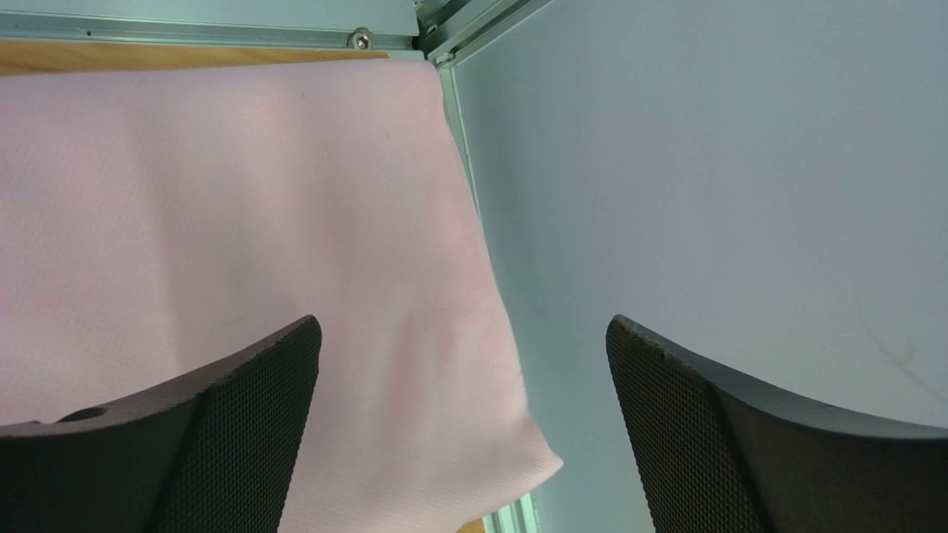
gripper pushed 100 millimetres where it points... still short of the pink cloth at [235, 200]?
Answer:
no
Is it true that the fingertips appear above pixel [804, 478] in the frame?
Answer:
Yes.
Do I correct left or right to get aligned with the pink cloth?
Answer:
To bring the tool in line with the pink cloth, nudge it left.
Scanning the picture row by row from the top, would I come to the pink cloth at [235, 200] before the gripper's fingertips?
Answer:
Yes.
